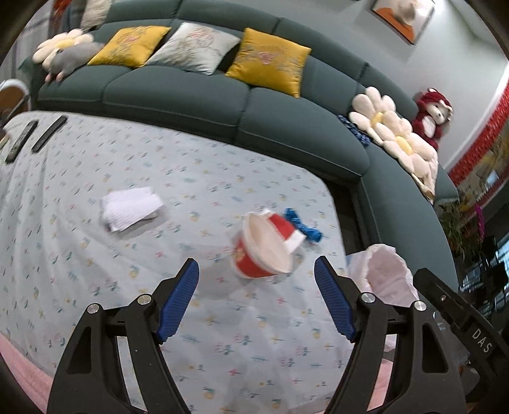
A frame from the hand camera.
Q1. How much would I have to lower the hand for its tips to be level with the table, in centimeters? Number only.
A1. 16.0

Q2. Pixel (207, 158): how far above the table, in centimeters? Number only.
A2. 0.0

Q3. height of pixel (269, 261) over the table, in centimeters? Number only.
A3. 8.2

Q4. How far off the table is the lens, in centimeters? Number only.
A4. 27.7

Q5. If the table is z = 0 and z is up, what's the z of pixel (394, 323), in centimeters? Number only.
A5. 22.1

